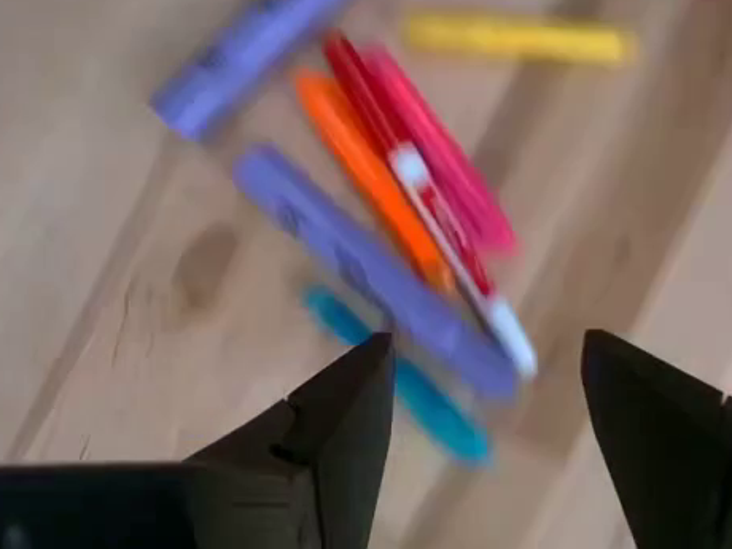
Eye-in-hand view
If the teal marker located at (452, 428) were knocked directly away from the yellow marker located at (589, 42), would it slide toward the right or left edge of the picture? Left.
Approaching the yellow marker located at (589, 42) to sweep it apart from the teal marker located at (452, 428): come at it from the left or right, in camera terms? Left.
